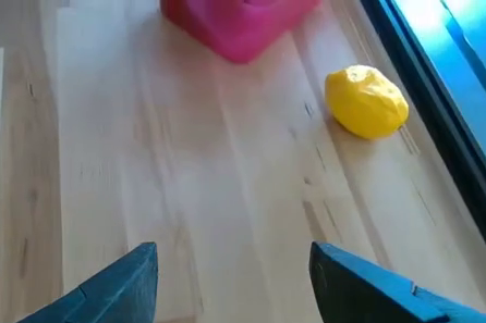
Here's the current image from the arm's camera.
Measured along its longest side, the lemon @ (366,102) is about 2.6 inches.
